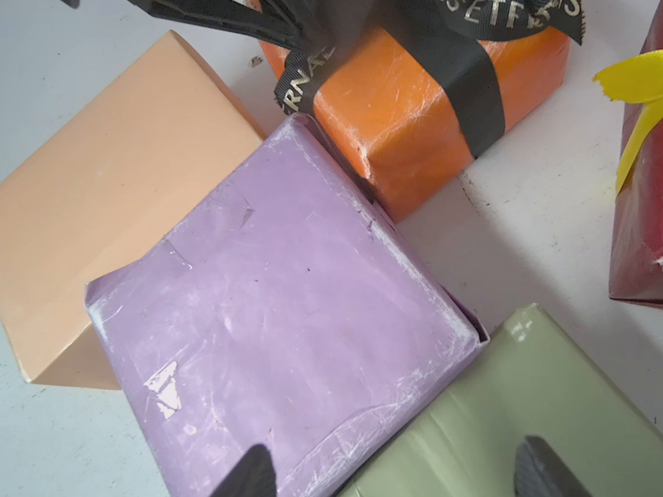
**Is the breadth of the lilac box at (x=283, y=332) smaller than 200 mm?**
Yes.

**How far do you reckon the lilac box at (x=283, y=332) is from the yellow ribbon at (x=662, y=75)?**
192 mm.

